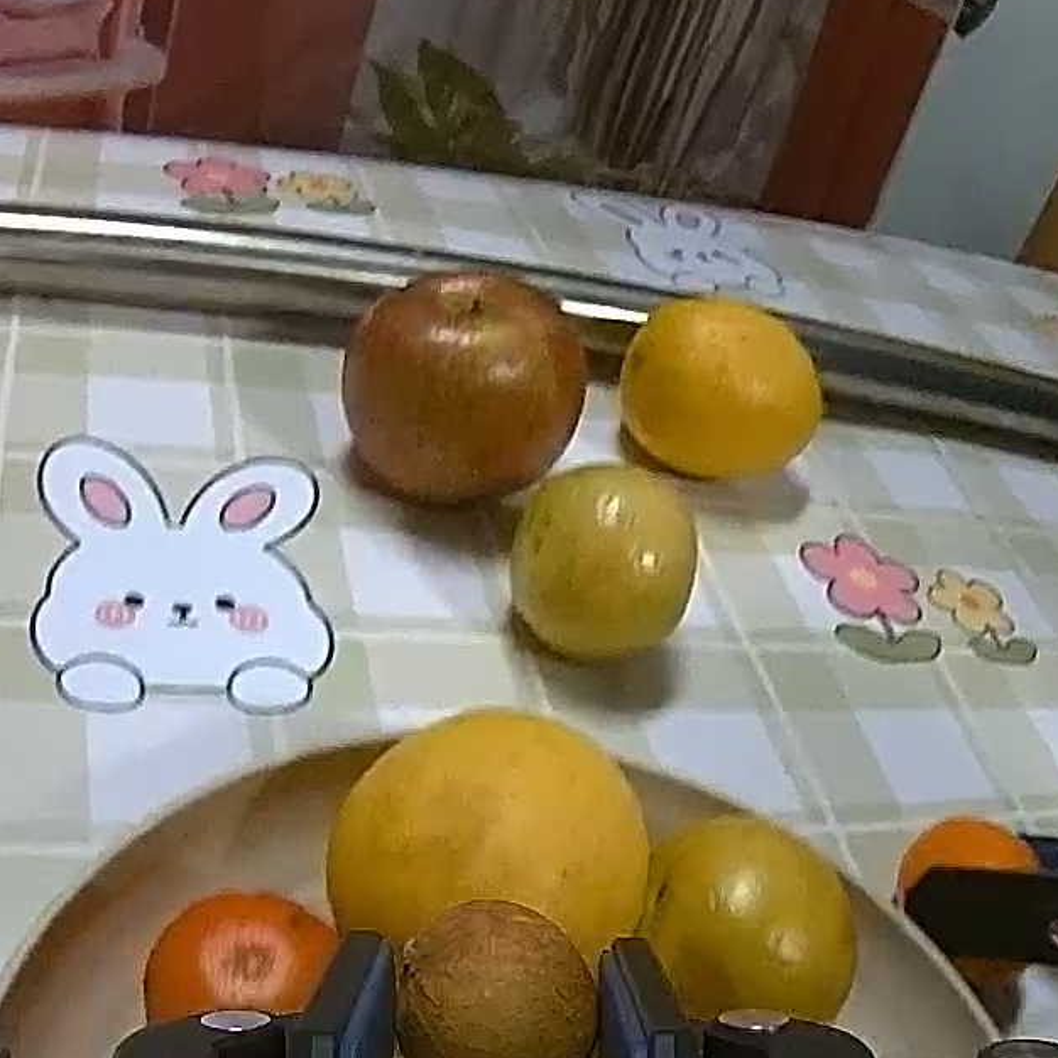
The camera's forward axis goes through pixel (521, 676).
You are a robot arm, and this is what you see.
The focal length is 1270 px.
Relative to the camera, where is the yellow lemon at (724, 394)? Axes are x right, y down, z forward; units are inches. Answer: (2.6, -3.1, 14.1)
